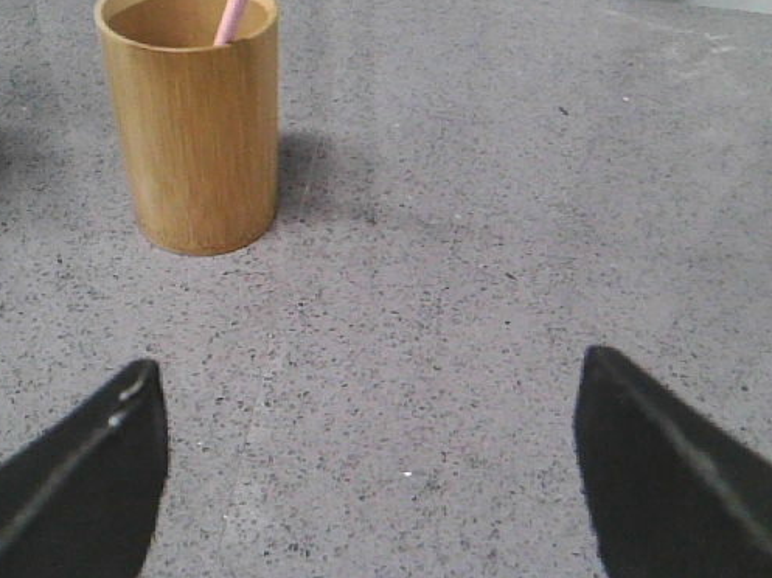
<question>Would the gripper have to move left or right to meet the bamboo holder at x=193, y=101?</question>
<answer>My answer: left.</answer>
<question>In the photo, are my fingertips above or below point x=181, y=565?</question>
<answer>The fingertips appear above point x=181, y=565 in the photo.</answer>
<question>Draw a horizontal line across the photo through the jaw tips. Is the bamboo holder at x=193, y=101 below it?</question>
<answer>No.</answer>
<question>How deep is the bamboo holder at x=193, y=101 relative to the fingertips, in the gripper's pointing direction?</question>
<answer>Something like 0.24 m.</answer>
